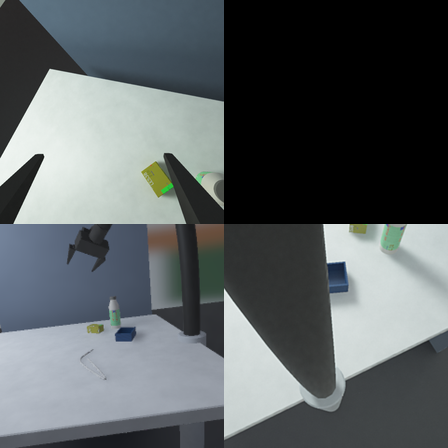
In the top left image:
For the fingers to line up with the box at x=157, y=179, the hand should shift 11.0 centimeters to the right.
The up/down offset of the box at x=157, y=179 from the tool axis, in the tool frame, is 19.6 centimeters down.
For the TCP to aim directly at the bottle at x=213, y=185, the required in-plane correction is 15.7 centimeters to the right and 10.4 centimeters down.
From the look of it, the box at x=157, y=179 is 32.4 centimeters from the camera.
